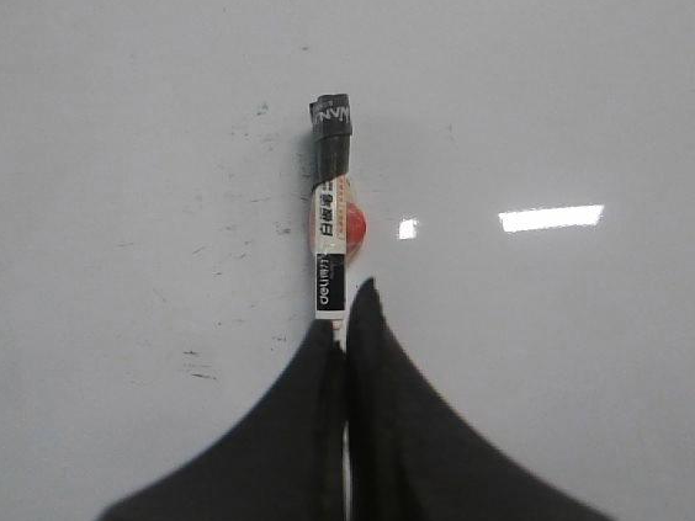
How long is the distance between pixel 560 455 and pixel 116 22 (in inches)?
13.10

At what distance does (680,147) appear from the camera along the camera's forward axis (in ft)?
1.053

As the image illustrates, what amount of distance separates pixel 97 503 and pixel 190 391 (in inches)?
2.88

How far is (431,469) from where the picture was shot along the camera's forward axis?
0.231 feet

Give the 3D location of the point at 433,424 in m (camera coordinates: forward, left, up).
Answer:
(0.083, -0.012, -0.022)

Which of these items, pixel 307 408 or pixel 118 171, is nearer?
pixel 307 408

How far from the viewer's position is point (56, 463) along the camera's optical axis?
32.6 cm

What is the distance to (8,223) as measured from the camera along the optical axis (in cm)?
33.2

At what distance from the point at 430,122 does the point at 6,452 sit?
28.5cm

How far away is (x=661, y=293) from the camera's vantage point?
1.043 feet

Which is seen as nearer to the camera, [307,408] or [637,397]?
[307,408]

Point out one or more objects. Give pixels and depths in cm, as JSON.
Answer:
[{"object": "whiteboard", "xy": [597, 92], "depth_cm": 32.4}, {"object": "marker", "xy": [332, 208], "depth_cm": 30.5}]

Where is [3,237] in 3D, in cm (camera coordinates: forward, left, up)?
(33.1, 18.7, 1.3)

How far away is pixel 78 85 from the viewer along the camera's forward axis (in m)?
0.334

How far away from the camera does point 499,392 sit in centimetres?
31.9

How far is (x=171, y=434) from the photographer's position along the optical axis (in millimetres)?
325

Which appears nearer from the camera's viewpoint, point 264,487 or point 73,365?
point 264,487

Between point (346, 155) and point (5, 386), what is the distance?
0.218 metres
